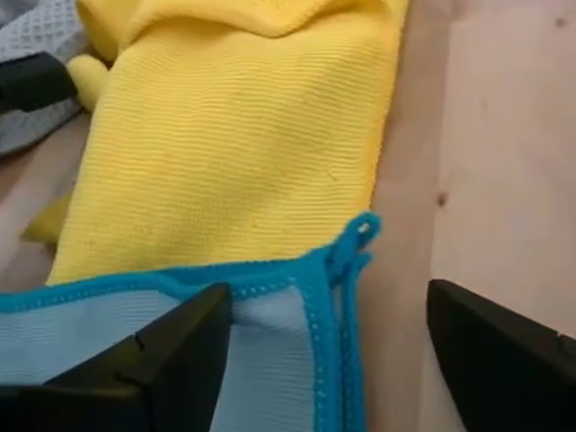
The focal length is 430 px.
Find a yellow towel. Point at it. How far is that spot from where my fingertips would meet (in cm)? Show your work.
Where the fingertips would meet: pixel (327, 298), depth ≈ 10.9 cm
Yellow towel: pixel (227, 176), depth ≈ 13.1 cm
Ahead = object depth - fingertip depth = 13.1 - 10.9 = 2.2 cm
Right of the fingertips ≈ -2.9 cm
Down from the fingertips ≈ -3.4 cm
Total distance = sqrt(ahead^2 + right^2 + down^2) = sqrt(2.2^2 + (-2.9)^2 + (-3.4)^2) = 5.0 cm
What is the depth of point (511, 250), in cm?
10.6
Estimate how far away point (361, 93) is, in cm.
13.5
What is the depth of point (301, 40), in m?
0.140
